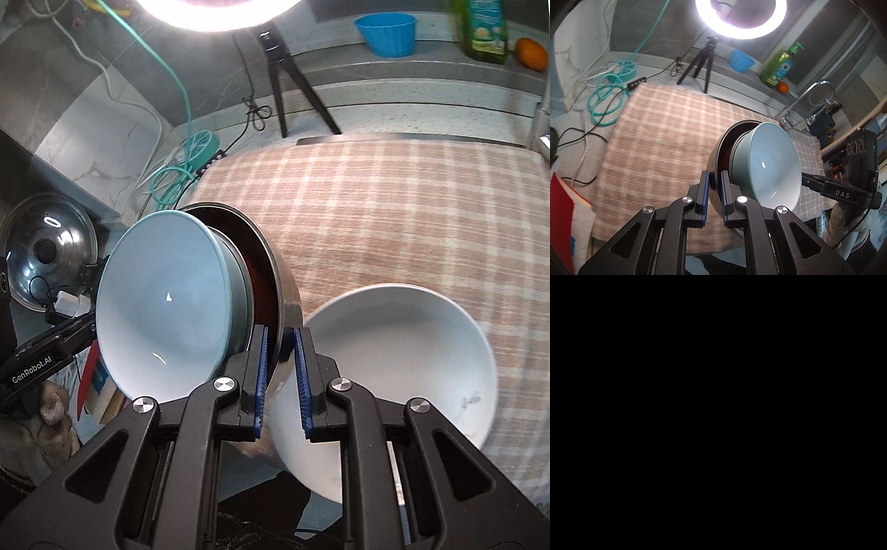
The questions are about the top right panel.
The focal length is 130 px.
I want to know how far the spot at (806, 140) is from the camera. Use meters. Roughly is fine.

0.61 m

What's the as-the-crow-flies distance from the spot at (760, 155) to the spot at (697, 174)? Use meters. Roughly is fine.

0.16 m

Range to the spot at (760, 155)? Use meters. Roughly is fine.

0.14 m

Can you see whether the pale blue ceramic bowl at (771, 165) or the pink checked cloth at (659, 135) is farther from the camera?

the pink checked cloth

